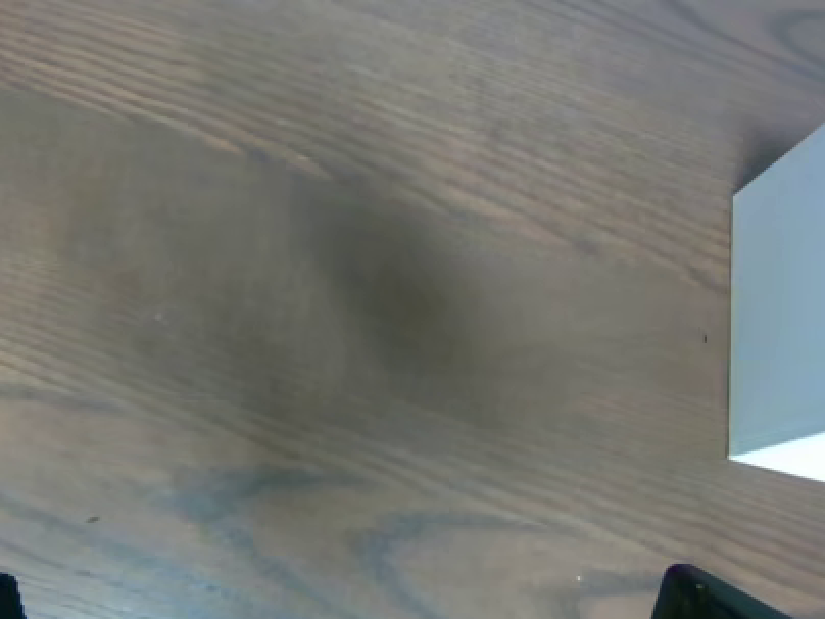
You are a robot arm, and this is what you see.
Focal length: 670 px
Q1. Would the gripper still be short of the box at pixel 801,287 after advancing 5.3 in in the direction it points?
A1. Yes.

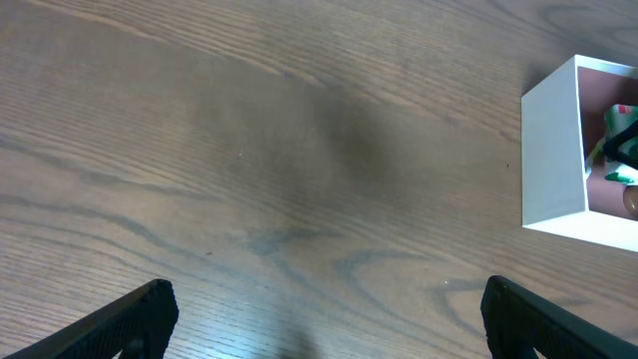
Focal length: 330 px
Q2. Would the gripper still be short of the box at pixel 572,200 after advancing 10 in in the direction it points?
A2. No.

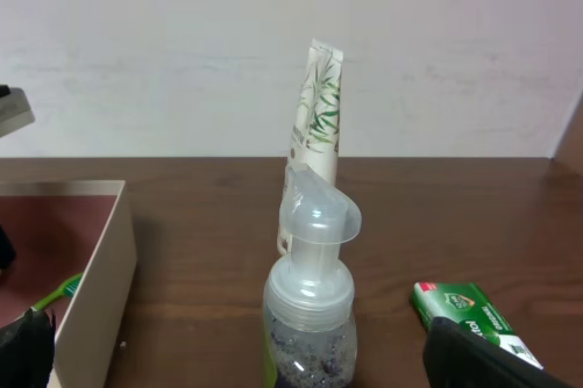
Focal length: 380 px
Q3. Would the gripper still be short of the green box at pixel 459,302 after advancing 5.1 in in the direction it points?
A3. Yes.

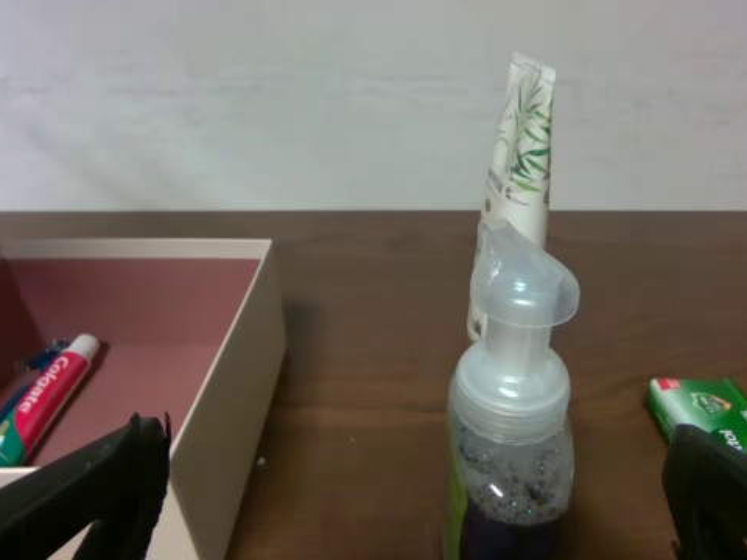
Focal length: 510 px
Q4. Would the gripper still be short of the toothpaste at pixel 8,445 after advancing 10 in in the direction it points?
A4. No.

